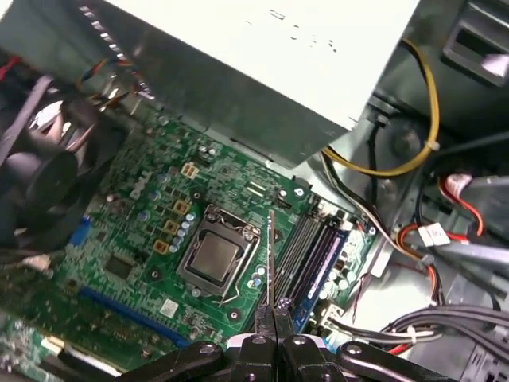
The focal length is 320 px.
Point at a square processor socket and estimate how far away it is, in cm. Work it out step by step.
Pixel: (223, 244)
Edge pixels: (201, 290), (237, 217)
Span in the image = √((237 − 201)² + (290 − 217)²) = 81 px
True span ≈ 6.7 cm
Distance = focal length × true span ÷ span in the image = 320 × 6.7 ÷ 81 = 26.5 cm
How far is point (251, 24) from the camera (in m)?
0.133
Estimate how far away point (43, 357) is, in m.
0.256
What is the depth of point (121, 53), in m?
0.192
